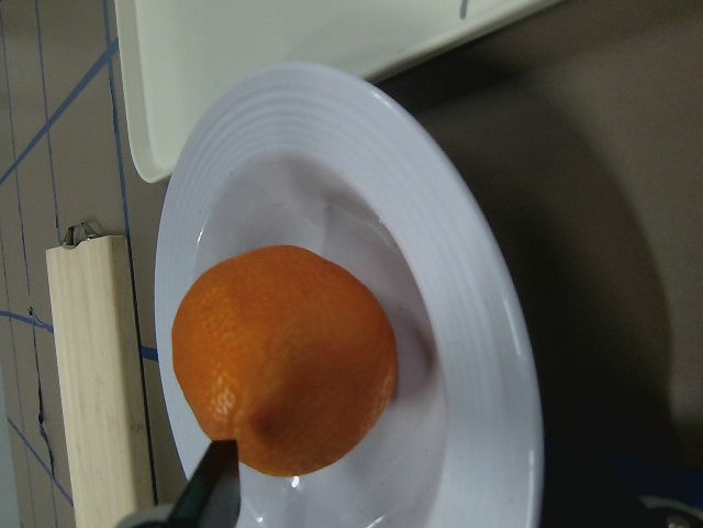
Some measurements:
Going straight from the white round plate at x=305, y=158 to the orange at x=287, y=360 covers 0.070 metres.
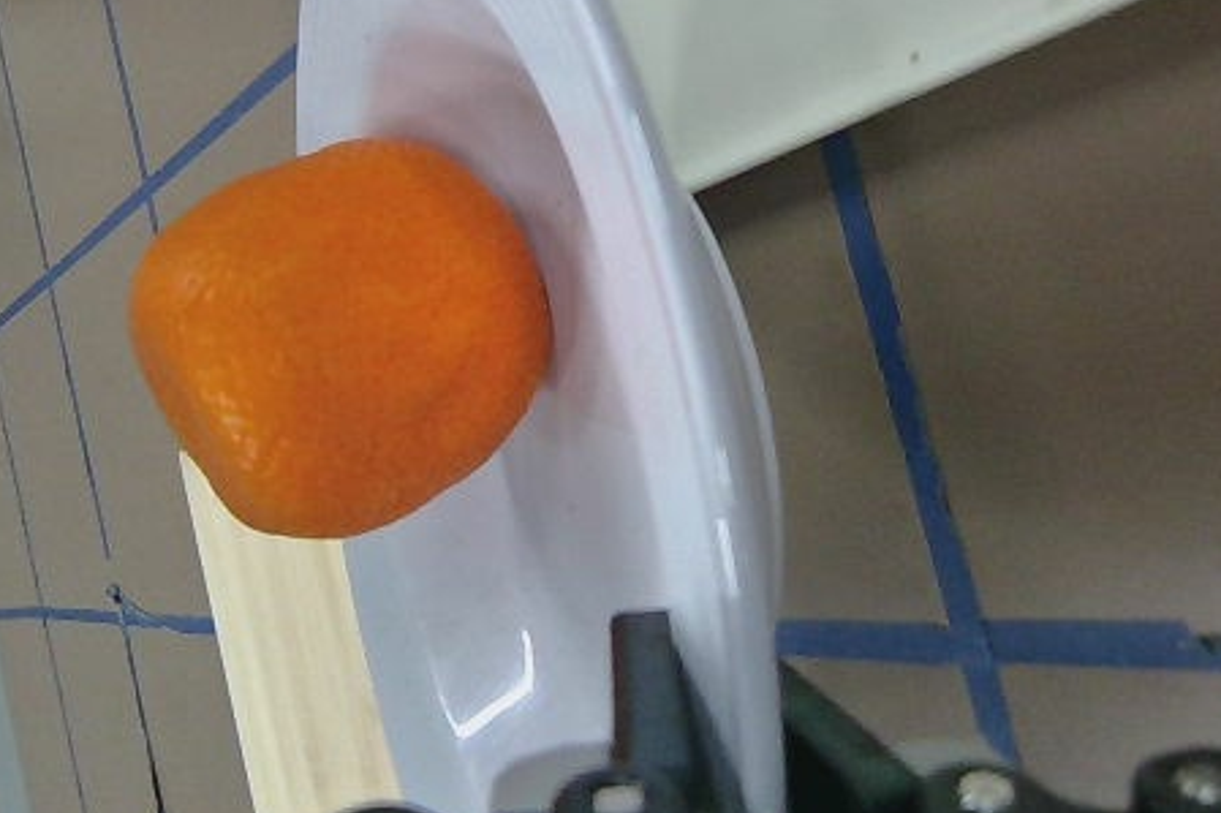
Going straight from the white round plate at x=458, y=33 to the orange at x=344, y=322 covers 0.053 metres.
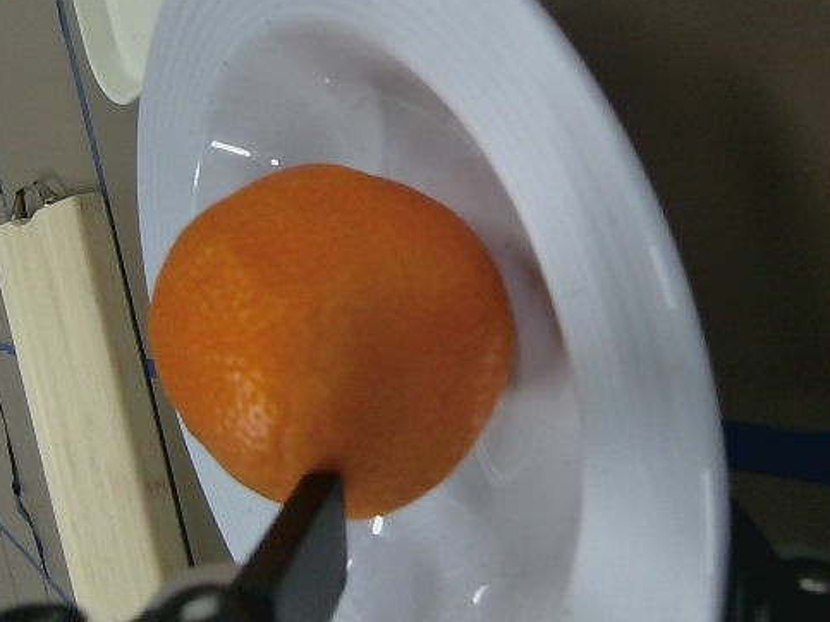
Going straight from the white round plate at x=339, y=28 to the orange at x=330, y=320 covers 0.064 metres.
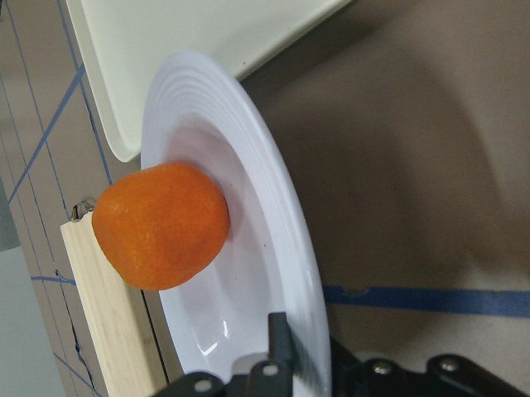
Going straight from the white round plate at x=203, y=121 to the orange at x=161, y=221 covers 0.056 metres.
